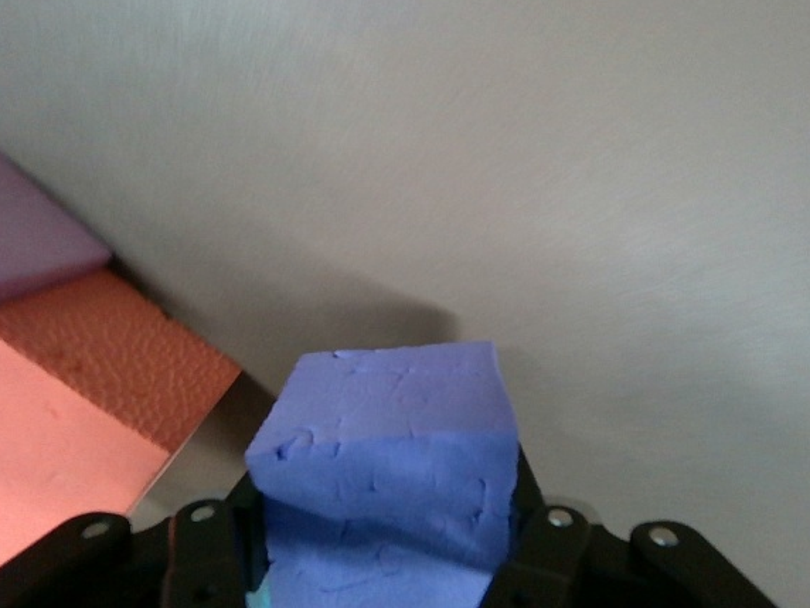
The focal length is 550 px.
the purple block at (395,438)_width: 6.1 cm.
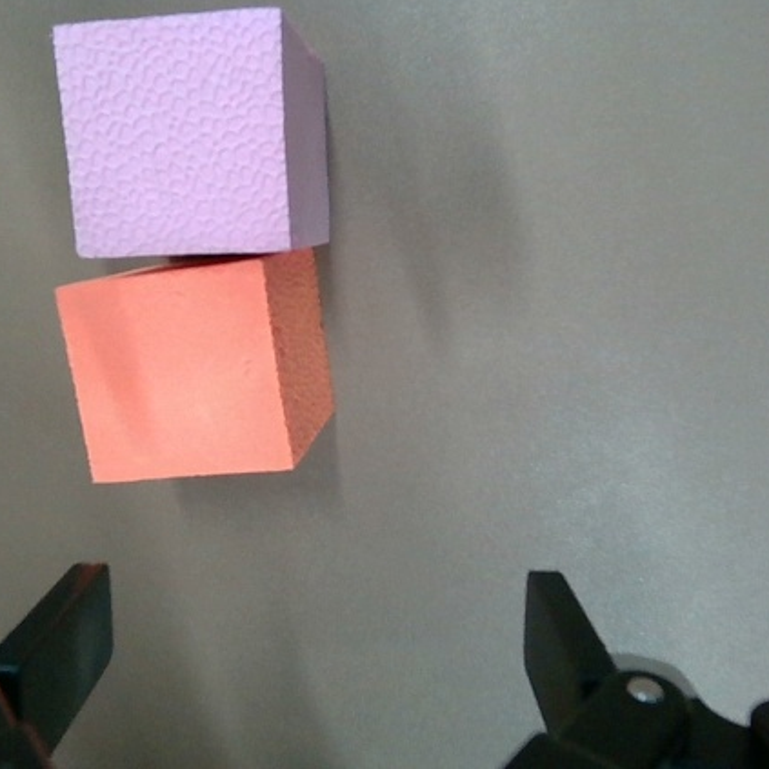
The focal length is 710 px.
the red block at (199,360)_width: 7.9 cm.
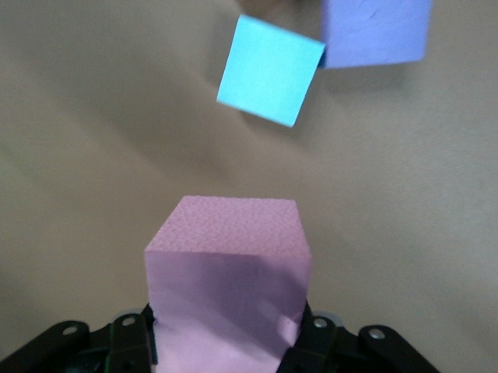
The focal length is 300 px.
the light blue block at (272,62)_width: 6.0 cm.
